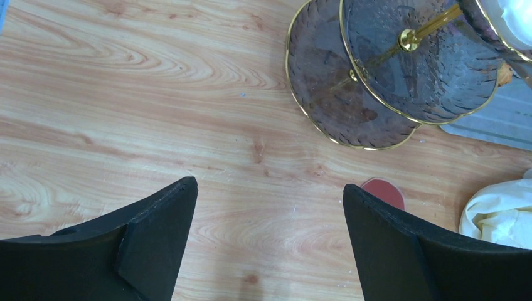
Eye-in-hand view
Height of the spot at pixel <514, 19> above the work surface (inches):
9.9
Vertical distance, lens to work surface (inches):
14.3
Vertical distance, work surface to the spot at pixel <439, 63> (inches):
4.5
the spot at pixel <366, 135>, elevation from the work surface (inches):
1.1
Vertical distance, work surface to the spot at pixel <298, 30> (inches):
1.0
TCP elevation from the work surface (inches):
8.6
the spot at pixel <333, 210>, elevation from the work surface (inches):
0.0
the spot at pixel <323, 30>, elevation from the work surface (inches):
0.8
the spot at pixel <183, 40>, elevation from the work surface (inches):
0.0
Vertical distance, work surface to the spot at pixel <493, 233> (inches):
2.6
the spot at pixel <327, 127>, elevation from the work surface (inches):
1.1
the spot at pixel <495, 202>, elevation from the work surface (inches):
2.2
